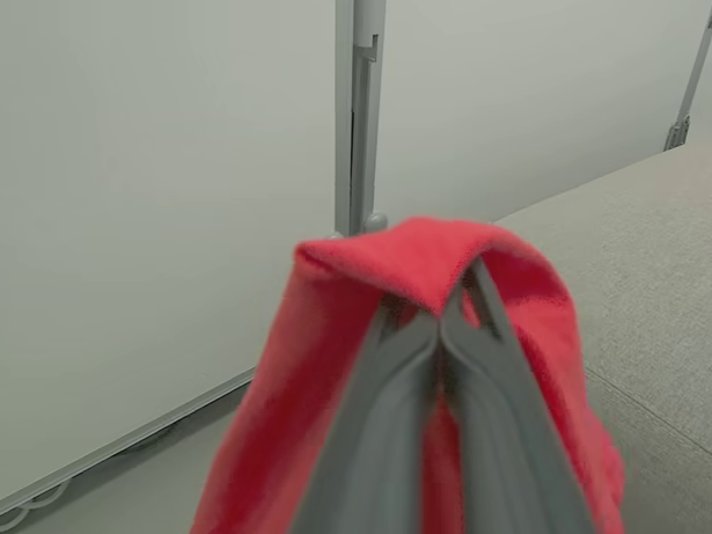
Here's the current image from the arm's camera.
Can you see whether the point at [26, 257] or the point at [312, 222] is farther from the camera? the point at [312, 222]
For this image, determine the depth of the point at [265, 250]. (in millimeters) 730 mm
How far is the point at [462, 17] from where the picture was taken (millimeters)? 742 mm
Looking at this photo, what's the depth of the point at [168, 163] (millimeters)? 597 mm
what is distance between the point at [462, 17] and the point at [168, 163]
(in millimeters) 431 mm
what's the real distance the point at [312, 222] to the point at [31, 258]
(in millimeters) 308 mm
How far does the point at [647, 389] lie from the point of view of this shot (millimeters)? 403 mm
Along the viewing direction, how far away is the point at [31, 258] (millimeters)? 561 mm
